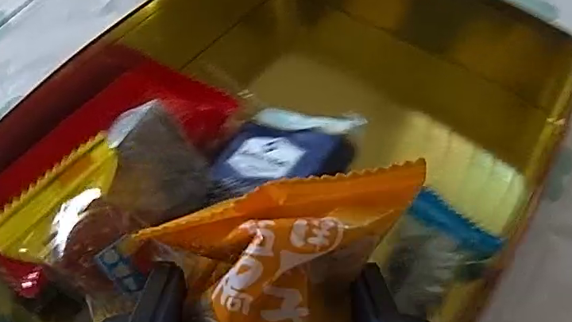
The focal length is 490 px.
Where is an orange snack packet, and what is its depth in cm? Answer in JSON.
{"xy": [284, 249], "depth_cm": 9.9}
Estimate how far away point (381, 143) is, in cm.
21.0
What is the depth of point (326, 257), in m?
0.101
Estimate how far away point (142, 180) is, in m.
0.143
